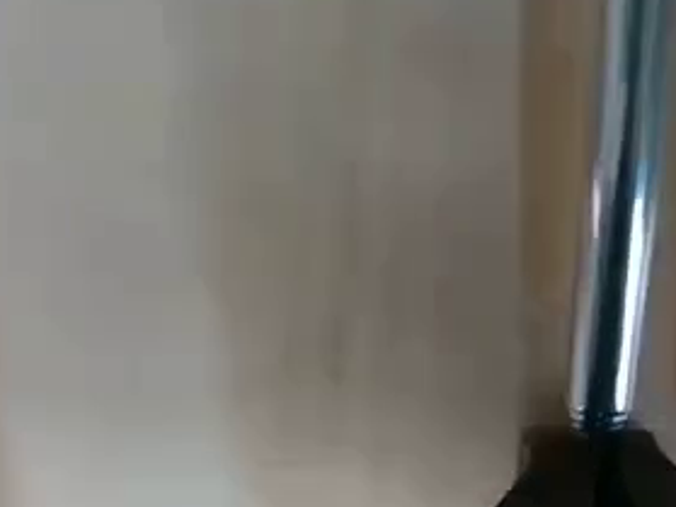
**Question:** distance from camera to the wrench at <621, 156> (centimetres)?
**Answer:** 9.6 cm

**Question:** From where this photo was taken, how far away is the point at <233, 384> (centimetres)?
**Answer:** 11.8 cm

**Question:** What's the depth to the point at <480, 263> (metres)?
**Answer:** 0.104 m

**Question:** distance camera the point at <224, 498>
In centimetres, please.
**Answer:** 12.4 cm

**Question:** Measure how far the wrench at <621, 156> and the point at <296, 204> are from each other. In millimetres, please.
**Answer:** 43 mm

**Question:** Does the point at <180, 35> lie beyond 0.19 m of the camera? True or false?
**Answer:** false

